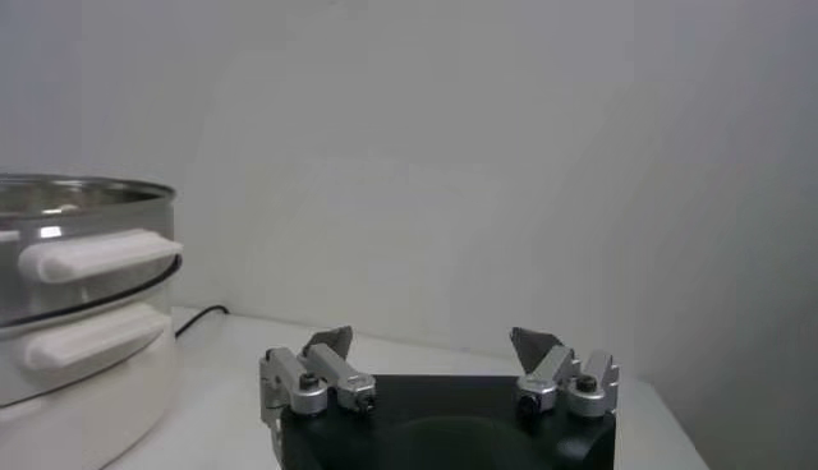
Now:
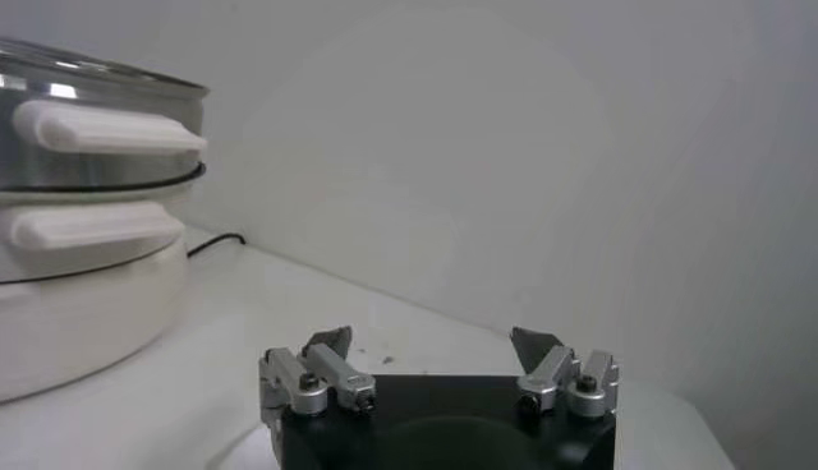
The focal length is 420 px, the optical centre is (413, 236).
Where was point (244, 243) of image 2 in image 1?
[227, 312]
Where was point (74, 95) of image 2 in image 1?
[61, 232]
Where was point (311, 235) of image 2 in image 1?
[289, 295]
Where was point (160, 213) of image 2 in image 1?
[148, 312]
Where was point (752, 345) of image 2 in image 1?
[691, 325]
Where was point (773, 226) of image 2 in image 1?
[684, 220]
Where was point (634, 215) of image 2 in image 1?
[569, 229]
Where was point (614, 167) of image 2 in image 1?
[543, 192]
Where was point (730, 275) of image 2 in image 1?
[660, 267]
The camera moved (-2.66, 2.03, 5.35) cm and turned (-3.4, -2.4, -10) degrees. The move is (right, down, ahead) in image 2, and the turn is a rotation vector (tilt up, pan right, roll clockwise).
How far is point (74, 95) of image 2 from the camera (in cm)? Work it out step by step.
In image 1: (61, 232)
Lens distortion: small
With the camera's turn undone = (61, 232) rotated by (3.4, 2.4, 10) degrees = (96, 150)
Parallax in y = 150 − 95 = 55 px
Pixels from centre = 150 − 236 = -86 px
Depth = (focal length × move down − pixels from centre × move ahead) / parallax = (420 × 2.03 − (-86) × 5.35) / 55 = (852.6 − (-460.1)) / 55 = 1312.7 / 55 = 23.9 cm
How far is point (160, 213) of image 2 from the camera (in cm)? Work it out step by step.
In image 1: (148, 312)
Lens distortion: small
With the camera's turn undone = (148, 312) rotated by (3.4, 2.4, 10) degrees = (167, 241)
Parallax in y = 241 − 213 = 28 px
Pixels from centre = 241 − 236 = 5 px
Depth = (focal length × move down − pixels from centre × move ahead) / parallax = (420 × 2.03 − 5 × 5.35) / 28 = (852.6 − 26.75) / 28 = 825.85 / 28 = 29.5 cm
